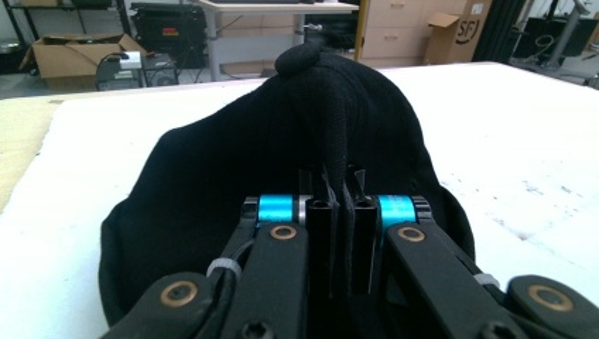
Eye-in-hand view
Between the surface at (293, 260) and the cap at (332, 127), the one that lies farther from the camera is the cap at (332, 127).
From the surface at (134, 178) to the cap at (332, 127) it is 20.3 cm.
In this photo, of the surface at (137, 154) and the surface at (225, 24), the more distant one is the surface at (225, 24).
The Euclidean distance from the surface at (41, 294) to the surface at (137, 154) measures 14.7 cm.
The depth of the surface at (41, 294) is 15.9 cm.
The surface at (293, 260) and the surface at (541, 238) sit about 23.3 cm from each other.
